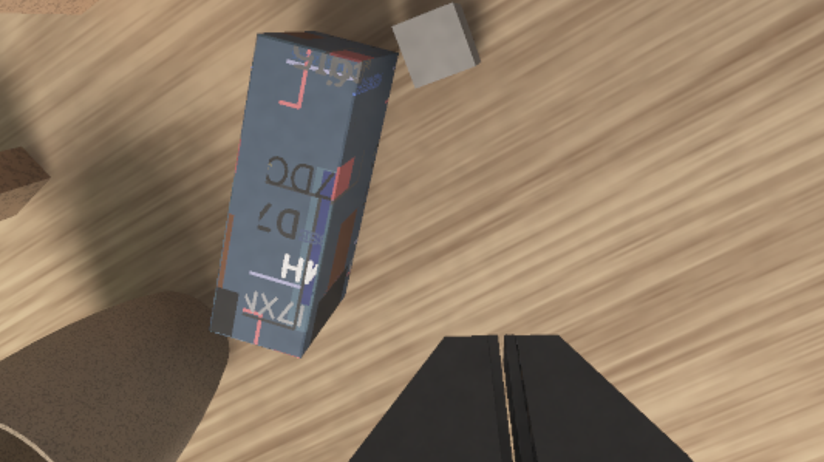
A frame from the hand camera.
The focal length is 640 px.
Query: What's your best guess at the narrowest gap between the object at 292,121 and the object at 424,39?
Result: Roughly 7 mm.
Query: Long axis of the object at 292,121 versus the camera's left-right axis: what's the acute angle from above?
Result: Roughly 77°.
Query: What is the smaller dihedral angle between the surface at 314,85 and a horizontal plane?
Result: Roughly 0°.
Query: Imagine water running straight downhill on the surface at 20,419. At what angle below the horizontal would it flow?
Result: Roughly 90°.
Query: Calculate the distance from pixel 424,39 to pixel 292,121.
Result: Roughly 62 mm.
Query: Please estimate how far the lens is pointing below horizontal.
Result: Roughly 68°.
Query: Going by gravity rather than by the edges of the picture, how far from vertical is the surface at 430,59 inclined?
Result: Roughly 90°.
